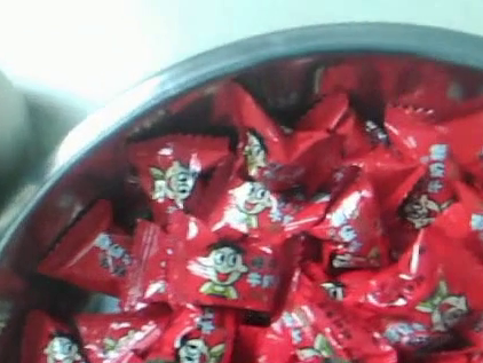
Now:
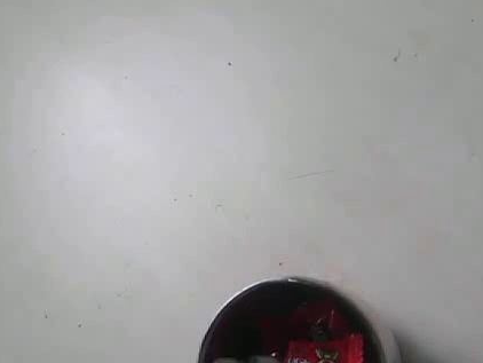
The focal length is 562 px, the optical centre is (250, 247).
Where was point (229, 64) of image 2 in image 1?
out of view
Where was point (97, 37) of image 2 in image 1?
out of view
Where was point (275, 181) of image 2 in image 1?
out of view
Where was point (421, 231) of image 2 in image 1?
out of view
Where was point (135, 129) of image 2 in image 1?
out of view
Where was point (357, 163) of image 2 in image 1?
out of view
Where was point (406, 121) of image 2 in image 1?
out of view
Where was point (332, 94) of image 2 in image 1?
out of view
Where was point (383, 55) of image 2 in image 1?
out of view
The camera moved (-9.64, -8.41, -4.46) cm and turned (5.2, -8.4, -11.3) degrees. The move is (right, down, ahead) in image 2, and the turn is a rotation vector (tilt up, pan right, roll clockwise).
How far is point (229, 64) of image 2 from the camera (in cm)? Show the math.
Same point in image 1: out of view, so can't triangulate
Estimated depth ~ 30.6 cm
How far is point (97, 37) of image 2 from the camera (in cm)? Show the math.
Same point in image 1: out of view, so can't triangulate
Estimated depth ~ 33.0 cm
